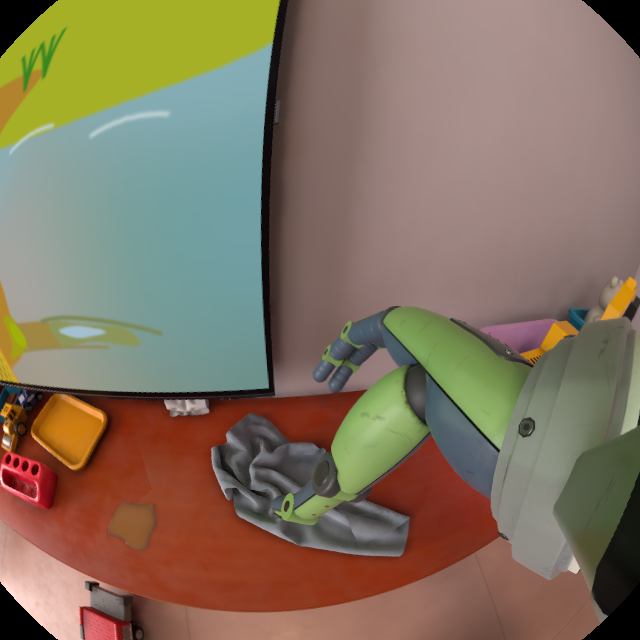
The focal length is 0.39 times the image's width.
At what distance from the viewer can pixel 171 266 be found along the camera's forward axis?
0.20 m

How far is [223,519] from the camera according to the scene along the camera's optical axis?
0.24 metres

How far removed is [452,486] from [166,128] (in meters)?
0.56

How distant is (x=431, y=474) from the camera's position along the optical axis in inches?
12.55

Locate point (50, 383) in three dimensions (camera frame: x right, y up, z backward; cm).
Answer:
(-45.1, -10.6, -23.0)

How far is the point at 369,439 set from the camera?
0.08 meters

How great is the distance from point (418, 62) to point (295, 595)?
661 millimetres

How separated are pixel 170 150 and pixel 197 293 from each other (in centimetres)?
13.8

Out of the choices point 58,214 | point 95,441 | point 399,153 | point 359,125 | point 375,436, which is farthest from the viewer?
point 95,441

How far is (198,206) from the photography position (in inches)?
7.08

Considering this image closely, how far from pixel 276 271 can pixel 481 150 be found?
1.117 ft

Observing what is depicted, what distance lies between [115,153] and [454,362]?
0.894ft

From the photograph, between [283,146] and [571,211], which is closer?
[283,146]

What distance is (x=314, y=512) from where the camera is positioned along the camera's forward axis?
96 mm

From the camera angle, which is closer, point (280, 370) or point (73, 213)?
point (73, 213)

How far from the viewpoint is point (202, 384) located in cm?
29.4

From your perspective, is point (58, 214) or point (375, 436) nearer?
point (375, 436)

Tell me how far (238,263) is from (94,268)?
6.31 inches

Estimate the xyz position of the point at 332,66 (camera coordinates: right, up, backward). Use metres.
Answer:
(0.014, 0.276, -0.170)

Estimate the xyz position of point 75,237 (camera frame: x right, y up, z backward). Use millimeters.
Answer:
(-244, 82, -153)

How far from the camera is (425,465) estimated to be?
0.33m

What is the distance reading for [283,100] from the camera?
19.0 centimetres

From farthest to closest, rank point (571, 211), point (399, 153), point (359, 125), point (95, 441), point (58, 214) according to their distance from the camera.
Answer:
point (571, 211), point (95, 441), point (399, 153), point (359, 125), point (58, 214)
